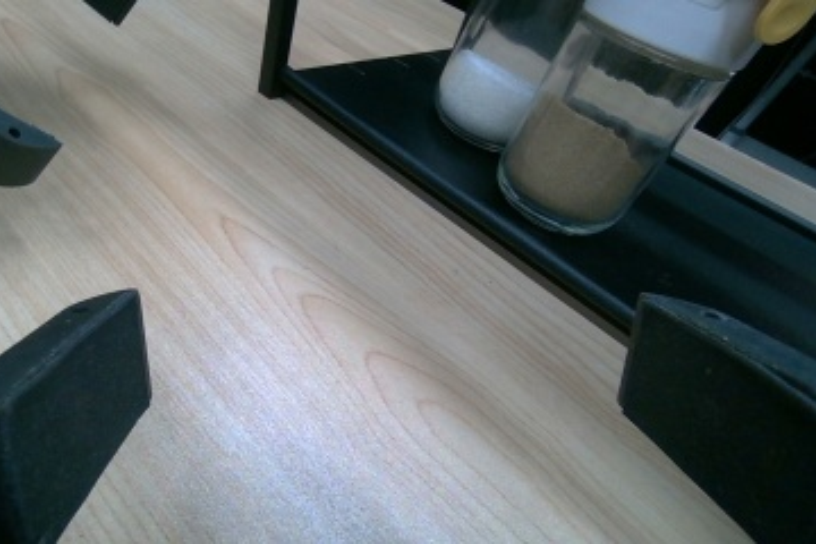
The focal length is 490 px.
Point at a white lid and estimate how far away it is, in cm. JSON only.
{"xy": [699, 28], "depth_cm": 15.4}
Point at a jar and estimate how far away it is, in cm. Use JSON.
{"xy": [644, 62], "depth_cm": 16.7}
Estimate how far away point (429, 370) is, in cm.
15.6
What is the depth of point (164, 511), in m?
0.108
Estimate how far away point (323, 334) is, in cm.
15.6
